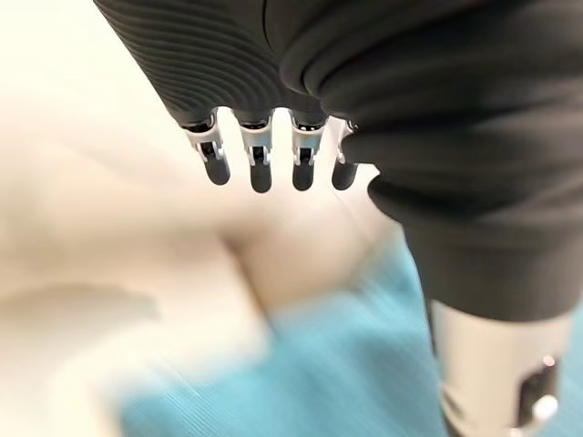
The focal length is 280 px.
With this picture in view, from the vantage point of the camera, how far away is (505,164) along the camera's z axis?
50 millimetres

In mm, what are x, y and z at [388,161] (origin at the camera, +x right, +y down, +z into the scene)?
(21, -17, 66)

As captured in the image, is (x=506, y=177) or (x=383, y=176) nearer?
(x=506, y=177)

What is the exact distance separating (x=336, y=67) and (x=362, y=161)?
2.2cm

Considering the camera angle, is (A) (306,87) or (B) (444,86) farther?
(A) (306,87)

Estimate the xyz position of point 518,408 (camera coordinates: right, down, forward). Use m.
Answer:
(0.063, 0.050, 0.082)

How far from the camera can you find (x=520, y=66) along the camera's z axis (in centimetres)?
4.3

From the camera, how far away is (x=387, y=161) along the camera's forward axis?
6.6 centimetres

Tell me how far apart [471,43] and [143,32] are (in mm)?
76

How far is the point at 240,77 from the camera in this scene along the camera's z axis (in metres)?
0.085

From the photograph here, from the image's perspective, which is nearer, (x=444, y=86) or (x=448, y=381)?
(x=444, y=86)

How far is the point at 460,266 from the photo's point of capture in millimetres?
66

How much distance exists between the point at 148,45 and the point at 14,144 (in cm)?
25.6

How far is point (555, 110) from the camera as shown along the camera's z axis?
0.154ft

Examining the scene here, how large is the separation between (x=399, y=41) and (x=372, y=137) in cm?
2.0

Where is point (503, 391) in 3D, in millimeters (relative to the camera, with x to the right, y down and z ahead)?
(58, 44, 80)

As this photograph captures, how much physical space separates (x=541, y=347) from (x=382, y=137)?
0.217ft

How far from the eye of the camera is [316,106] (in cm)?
11.2

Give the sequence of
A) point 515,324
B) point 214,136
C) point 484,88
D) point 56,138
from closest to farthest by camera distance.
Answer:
point 484,88 → point 515,324 → point 214,136 → point 56,138

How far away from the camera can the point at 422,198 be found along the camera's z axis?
0.065 m

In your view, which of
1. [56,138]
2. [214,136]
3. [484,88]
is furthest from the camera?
[56,138]

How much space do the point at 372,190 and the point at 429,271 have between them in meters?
0.026

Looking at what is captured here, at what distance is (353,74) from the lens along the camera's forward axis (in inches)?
2.31
